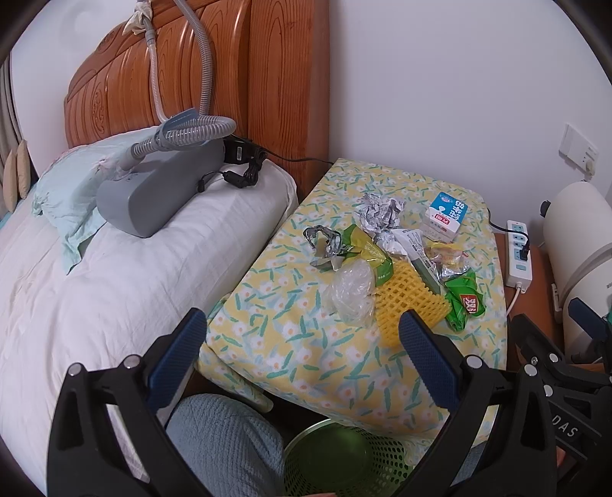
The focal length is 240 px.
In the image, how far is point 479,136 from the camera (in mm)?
392

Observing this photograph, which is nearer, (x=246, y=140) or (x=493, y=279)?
(x=493, y=279)

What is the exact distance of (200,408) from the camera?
0.744 ft

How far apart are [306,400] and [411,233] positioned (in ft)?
0.76

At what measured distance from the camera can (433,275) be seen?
253 mm

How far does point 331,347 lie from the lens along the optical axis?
24.8 centimetres

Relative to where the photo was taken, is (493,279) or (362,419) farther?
(493,279)

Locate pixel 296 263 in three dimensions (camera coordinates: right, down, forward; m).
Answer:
(-0.007, 0.020, 0.333)

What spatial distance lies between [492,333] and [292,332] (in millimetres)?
277

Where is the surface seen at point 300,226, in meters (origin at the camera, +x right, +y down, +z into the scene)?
(-0.002, -0.038, 0.385)

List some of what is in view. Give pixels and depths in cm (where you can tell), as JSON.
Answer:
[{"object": "green mesh bin", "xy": [344, 459]}, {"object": "grey machine", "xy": [153, 199], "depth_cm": 29.8}]

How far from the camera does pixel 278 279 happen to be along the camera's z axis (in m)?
0.31

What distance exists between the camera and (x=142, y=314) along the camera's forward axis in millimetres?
227

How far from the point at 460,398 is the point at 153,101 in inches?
29.06

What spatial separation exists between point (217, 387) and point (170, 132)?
0.37 metres

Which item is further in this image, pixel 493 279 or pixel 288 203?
pixel 288 203

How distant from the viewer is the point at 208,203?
35.9 cm

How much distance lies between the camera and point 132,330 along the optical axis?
0.21 meters
